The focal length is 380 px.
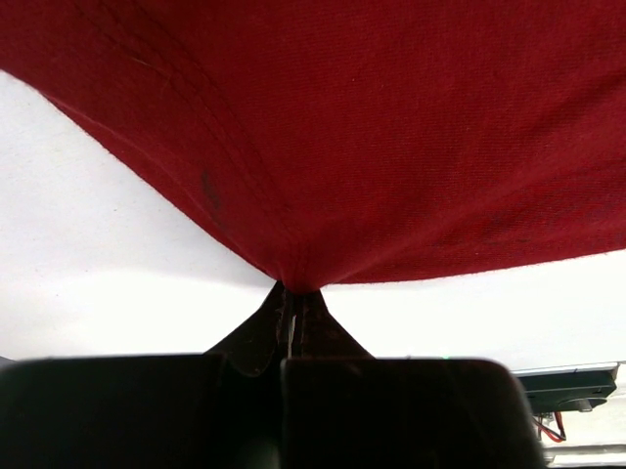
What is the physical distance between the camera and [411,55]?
8.0 centimetres

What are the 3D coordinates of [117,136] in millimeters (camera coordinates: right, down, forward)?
(-48, -25, 93)

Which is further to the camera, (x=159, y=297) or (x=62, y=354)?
(x=62, y=354)

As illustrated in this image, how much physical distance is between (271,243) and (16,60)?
0.077 m

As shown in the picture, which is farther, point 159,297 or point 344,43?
point 159,297

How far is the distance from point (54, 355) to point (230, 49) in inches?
9.09

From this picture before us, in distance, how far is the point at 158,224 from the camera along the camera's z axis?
12.1 cm

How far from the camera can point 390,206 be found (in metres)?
0.113

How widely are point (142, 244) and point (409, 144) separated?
0.306 feet

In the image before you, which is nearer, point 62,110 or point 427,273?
point 62,110

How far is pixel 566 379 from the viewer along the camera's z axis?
25.7cm

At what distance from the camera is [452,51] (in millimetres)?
80

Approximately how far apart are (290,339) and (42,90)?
7.5 centimetres

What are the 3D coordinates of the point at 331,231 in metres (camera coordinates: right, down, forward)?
(0.005, -0.003, 0.120)

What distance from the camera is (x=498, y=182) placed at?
0.106 meters

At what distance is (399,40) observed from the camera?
7.7 cm

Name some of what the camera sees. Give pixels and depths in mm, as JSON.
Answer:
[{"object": "red cloth", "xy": [333, 137], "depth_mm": 98}]

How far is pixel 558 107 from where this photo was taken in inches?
3.63
